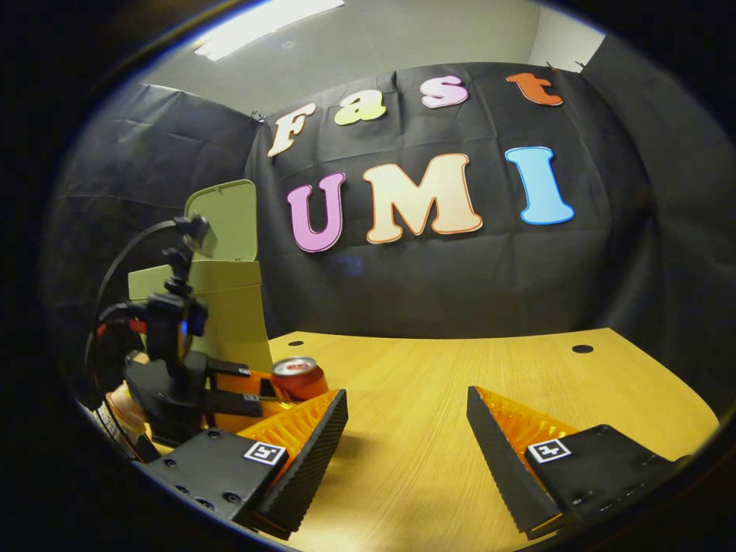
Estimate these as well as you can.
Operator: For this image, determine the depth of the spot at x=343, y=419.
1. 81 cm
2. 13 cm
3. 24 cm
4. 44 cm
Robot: 2.
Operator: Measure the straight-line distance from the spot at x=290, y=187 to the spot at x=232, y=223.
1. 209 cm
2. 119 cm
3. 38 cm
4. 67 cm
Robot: 4.
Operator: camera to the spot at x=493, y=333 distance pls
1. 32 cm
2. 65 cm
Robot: 2.
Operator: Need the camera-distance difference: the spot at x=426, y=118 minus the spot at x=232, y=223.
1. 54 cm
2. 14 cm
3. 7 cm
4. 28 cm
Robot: 4.
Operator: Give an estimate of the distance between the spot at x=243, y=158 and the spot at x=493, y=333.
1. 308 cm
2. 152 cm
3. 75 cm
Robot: 2.
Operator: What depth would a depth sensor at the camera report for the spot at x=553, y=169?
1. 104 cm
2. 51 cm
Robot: 2.
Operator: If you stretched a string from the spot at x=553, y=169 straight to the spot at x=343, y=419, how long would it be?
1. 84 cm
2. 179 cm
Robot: 1.
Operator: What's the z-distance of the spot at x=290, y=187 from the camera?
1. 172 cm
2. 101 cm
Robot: 2.
